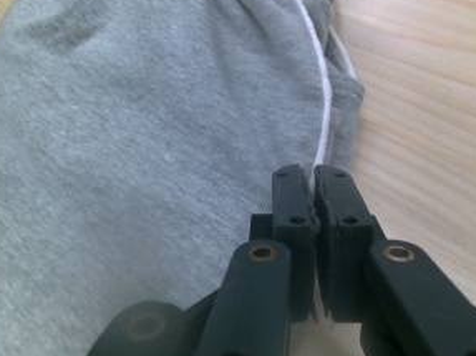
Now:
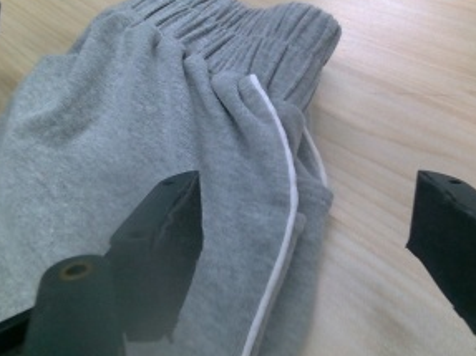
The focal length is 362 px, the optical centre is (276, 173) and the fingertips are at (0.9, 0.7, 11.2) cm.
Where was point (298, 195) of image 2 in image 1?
[330, 87]
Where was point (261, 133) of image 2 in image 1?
[285, 22]
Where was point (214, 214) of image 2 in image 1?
[241, 114]
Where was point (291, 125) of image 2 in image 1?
[318, 14]
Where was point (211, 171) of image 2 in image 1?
[230, 71]
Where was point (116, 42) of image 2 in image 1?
out of view
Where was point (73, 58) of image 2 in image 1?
out of view
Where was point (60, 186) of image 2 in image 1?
[68, 89]
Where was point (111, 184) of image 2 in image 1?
[124, 89]
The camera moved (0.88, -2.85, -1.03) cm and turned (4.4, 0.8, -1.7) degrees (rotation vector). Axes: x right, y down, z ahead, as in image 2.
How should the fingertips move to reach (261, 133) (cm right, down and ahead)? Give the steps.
Same point in image 1: (285, 22)
Lens distortion: small
Corrected for the turn = (285, 22) rotated by (-4.4, -0.8, 1.7) degrees = (284, 54)
Shift in y = 54 - 133 = -79 px
Pixels from centre = 54 - 173 = -119 px
Depth = (focal length · move down - pixels from centre · move ahead) / shift = (362 · (-2.85) - (-119) · (-1.03)) / (-79) = (-1031.7 - 122.57) / (-79) = -1154.27 / (-79) = 14.6 cm
Right of the camera = (x - centre x) · depth / focal length = (261 - 276) · 14.6 / 362 = -0.6 cm
Down from the camera = (y - centre y) · depth / focal length = (133 - 173) · 14.6 / 362 = -1.6 cm
From the fingertips = (right, down, depth) - fingertips = (-0.6, -1.6, 14.6) - (0.9, 0.7, 11.2) = (-1.5, -2.3, 3.4) cm
Would closing now pinch that exact spot? no
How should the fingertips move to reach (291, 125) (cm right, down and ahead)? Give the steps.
Same point in image 1: (318, 14)
Lens distortion: small
Corrected for the turn = (318, 14) rotated by (-4.4, -0.8, 1.7) degrees = (316, 48)
Shift in y = 48 - 125 = -77 px
Pixels from centre = 48 - 173 = -125 px
Depth = (focal length · move down - pixels from centre · move ahead) / shift = (362 · (-2.85) - (-125) · (-1.03)) / (-77) = (-1031.7 - 128.75) / (-77) = -1160.45 / (-77) = 15.1 cm
Right of the camera = (x - centre x) · depth / focal length = (291 - 276) · 15.1 / 362 = 0.6 cm
Down from the camera = (y - centre y) · depth / focal length = (125 - 173) · 15.1 / 362 = -2.0 cm
From the fingertips = (right, down, depth) - fingertips = (0.6, -2.0, 15.1) - (0.9, 0.7, 11.2) = (-0.3, -2.7, 3.9) cm
Would closing now pinch that exact spot? no
